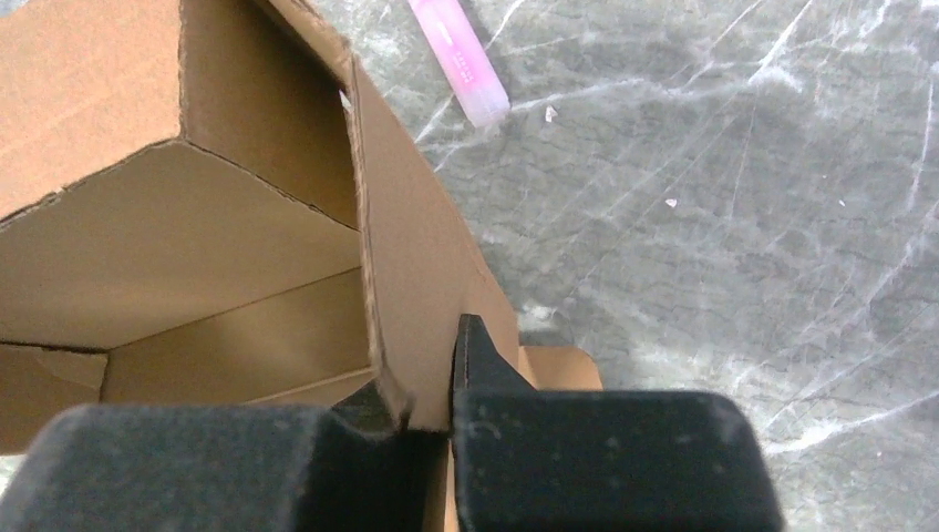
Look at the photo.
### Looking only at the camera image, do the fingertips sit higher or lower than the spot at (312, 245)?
lower

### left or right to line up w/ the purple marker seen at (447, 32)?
left

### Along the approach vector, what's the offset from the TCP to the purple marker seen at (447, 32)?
17.0 cm

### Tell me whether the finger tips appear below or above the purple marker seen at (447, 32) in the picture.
below

